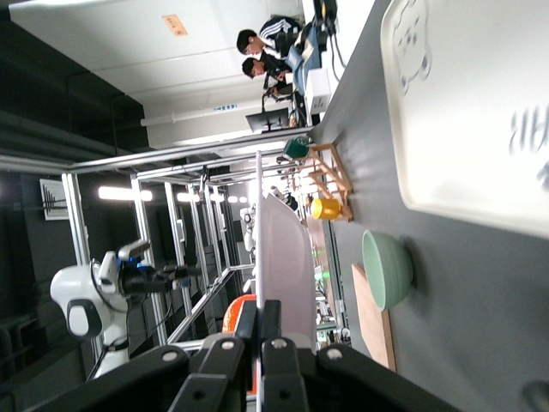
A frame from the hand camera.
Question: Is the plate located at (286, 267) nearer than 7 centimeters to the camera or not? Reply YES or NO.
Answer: NO

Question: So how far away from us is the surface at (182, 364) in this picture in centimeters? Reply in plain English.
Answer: Relative to the camera, the surface at (182, 364) sits at a depth of 10.8 centimeters.

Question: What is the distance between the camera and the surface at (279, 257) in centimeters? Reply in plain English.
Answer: The distance between the lens and the surface at (279, 257) is 17.6 centimeters.

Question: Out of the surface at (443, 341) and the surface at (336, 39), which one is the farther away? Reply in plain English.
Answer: Comparing the surface at (443, 341) with the surface at (336, 39), the object at greater depth is the surface at (336, 39).

